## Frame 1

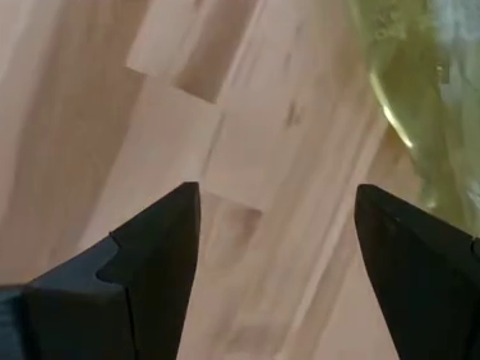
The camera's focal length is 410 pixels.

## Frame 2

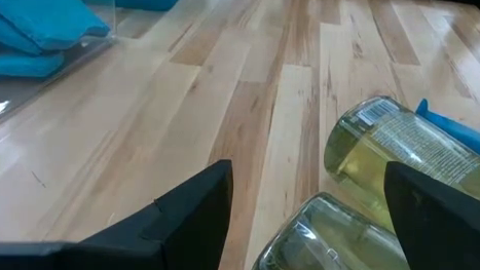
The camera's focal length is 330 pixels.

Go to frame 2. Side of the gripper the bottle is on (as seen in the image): right
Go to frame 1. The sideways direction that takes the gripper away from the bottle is left.
